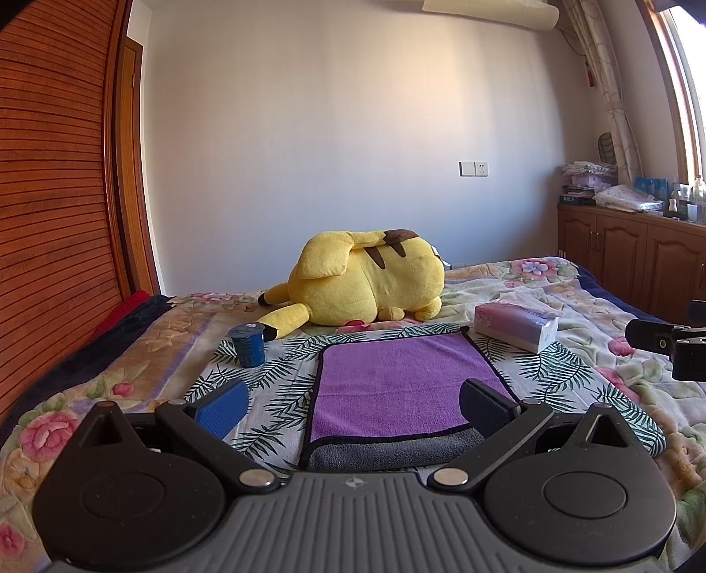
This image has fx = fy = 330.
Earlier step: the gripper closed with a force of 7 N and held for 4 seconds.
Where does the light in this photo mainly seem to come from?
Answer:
It mainly comes from the bright window on the right.
I want the one farther from the camera, the tissue pack at (516, 326) or point (485, 168).
Answer:
Comparing point (485, 168) and the tissue pack at (516, 326), the more distant object is point (485, 168).
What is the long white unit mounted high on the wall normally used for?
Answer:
Cooling or heating the room
Depth ordering question: the purple towel at (397, 383) in front of the grey underside at (397, 454) relative to the camera? Yes or no?
Answer:
no
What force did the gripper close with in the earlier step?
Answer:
The gripper closed with a force of 7 N.
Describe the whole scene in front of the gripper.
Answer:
The gripper faces a bed with a floral cover in a room with pale walls. On the bed are a leaf-patterned cloth with a purple cloth on top, a dark blue container, a pink and white pack, and a large yellow plush toy lying behind them. There is slatted wood on the left, and wooden cabinets stand near a bright window on the right.
Between the point at (249, 346) and the yellow plush toy at (366, 282), which is nearer the lens?
Answer:
Looking at the yellow plush toy at (366, 282) and the point at (249, 346), the camera sits closer to the point at (249, 346).
How far are the point at (249, 346) and the grey underside at (397, 454) from each other?
Answer:
The grey underside at (397, 454) lies at a distance from the point at (249, 346) of about 33.2cm.
